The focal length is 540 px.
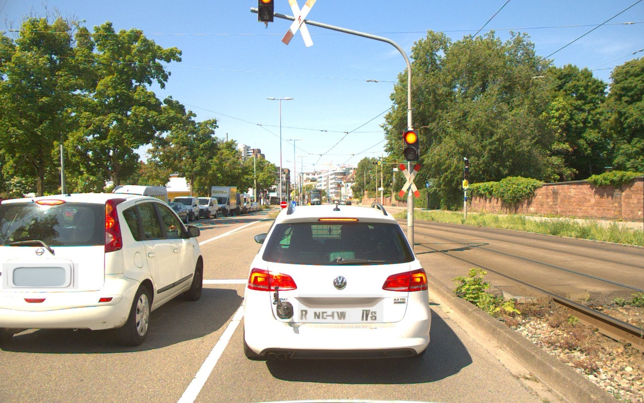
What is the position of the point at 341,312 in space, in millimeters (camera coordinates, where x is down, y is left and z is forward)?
(917, -122, 4574)

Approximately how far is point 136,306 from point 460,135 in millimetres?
48042

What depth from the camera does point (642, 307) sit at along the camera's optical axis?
7698 millimetres

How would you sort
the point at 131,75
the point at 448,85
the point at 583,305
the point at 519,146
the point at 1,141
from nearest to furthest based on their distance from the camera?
1. the point at 583,305
2. the point at 1,141
3. the point at 131,75
4. the point at 519,146
5. the point at 448,85

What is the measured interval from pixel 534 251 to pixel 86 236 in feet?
37.3

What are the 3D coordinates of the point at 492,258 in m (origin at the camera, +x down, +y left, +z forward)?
(1.31, -3.78, 12.35)

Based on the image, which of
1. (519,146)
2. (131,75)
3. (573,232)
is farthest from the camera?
(519,146)

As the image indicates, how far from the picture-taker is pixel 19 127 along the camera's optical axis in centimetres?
2259

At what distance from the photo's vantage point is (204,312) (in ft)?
24.1

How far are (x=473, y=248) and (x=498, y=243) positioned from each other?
63.2 inches

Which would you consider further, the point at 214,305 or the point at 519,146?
the point at 519,146

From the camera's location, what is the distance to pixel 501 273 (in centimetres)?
1008

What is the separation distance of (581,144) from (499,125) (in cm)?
3350

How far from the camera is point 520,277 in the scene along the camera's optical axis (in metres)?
9.44

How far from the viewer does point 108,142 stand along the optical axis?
107 feet

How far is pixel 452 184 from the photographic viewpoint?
2090 inches

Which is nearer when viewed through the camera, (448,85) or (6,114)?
(6,114)

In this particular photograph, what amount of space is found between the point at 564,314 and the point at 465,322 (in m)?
1.27

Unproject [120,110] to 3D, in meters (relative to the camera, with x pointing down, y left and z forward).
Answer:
(-5.55, 13.81, 36.14)

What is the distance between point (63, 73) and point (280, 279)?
25.7m

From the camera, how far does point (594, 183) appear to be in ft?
92.2

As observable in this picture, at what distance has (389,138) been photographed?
61.3 metres

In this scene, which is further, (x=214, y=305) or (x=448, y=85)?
(x=448, y=85)
